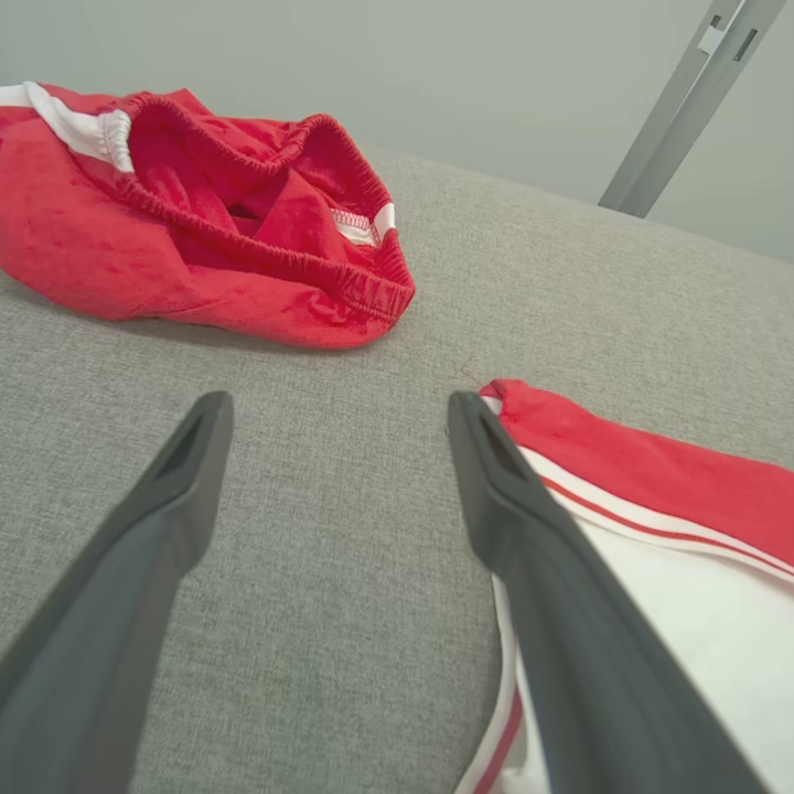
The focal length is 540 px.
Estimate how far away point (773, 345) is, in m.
0.322
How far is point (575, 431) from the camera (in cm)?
21.8
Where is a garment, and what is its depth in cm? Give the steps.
Pixel: (163, 211)
Opposite edges: (141, 316), (171, 94)
Apparent size = √((171 - 141)² + (316 - 94)²) = 224 px
Actual size ≈ 9.3 cm
Depth = focal length · actual size / apparent size = 540 · 9.3 / 224 = 22.4 cm
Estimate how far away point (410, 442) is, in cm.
21.8
